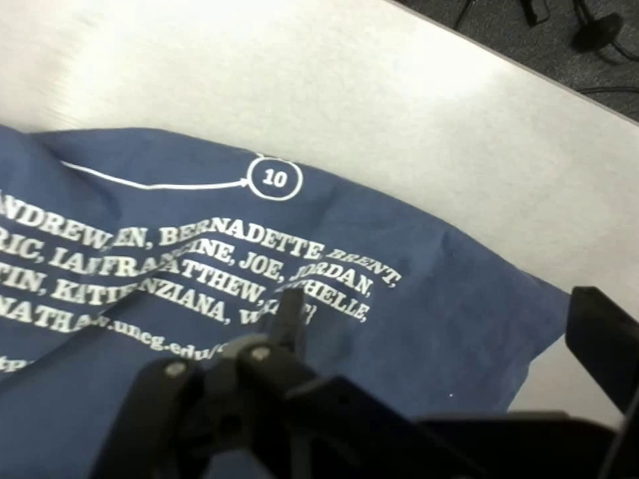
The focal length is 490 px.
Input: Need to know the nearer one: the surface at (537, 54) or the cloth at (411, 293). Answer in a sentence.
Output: In the depth comparison of the surface at (537, 54) and the cloth at (411, 293), the closer one is the cloth at (411, 293).
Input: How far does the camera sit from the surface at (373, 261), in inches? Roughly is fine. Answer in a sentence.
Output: The depth of the surface at (373, 261) is 11 inches.
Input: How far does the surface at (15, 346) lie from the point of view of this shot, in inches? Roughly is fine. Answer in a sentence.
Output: In this image, the depth of the surface at (15, 346) is roughly 10 inches.
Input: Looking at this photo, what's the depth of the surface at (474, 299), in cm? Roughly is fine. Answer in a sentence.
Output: From where the picture was taken, the surface at (474, 299) is about 30 centimetres away.
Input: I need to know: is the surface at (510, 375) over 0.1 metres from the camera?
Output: Yes
